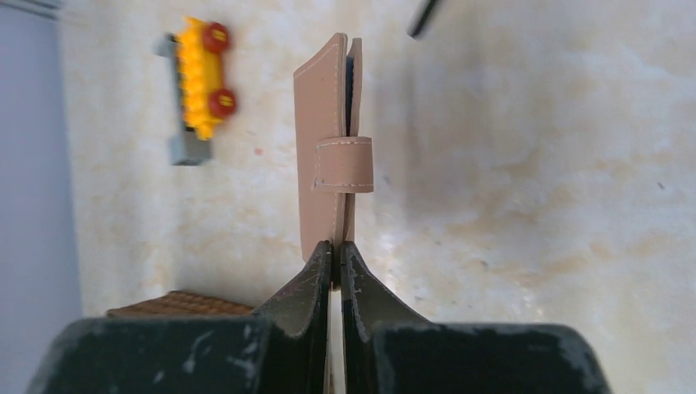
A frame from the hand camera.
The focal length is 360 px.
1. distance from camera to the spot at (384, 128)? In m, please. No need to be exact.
About 0.25 metres
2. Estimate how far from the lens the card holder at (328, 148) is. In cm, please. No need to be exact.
About 14 centimetres
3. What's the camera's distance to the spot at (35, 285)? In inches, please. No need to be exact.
About 27 inches
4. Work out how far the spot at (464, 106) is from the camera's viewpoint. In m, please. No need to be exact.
About 0.21 metres
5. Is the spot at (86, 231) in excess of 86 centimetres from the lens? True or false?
False
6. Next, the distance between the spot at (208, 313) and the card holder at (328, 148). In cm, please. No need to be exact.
About 27 centimetres
